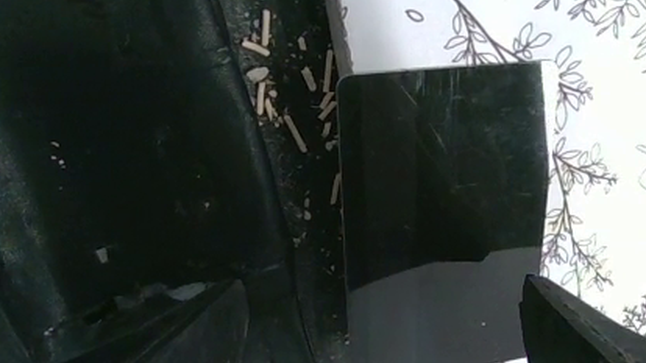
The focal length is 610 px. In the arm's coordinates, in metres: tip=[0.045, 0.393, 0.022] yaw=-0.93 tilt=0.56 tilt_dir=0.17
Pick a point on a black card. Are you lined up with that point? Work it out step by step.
Black card: pixel (440, 197)
Where the gripper would land: (374, 280)
Offset right in the image ≈ 0.017 m
Offset up in the image ≈ 0.021 m
Image right, in the arm's axes = (cos(yaw), sin(yaw)) = (cos(-0.93), sin(-0.93)) = (0.598, -0.802)
Image up, in the arm's axes = (-sin(yaw), cos(yaw)) = (0.802, 0.598)
Move = offset right × image right + offset up × image up = 0.017 × (0.598, -0.802) + 0.021 × (0.802, 0.598) = (0.027, -0.001) m
Goal = tip + move = (0.045, 0.393) + (0.027, -0.001) = (0.072, 0.392) m
Length of the move = √(0.027² + (-0.001)²) = 0.027 m
Lined up (within 0.02 m)? 0.027 ≥ 0.02, so no
